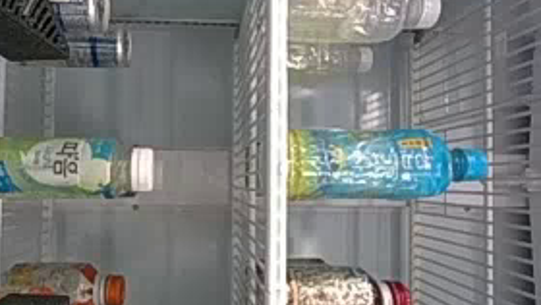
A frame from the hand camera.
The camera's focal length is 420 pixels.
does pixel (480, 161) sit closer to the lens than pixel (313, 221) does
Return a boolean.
True
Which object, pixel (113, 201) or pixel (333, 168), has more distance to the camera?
Pixel (113, 201).
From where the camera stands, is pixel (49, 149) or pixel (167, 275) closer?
Pixel (49, 149).
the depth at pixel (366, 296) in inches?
14.7 in.
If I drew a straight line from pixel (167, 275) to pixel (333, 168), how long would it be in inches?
14.9 in.
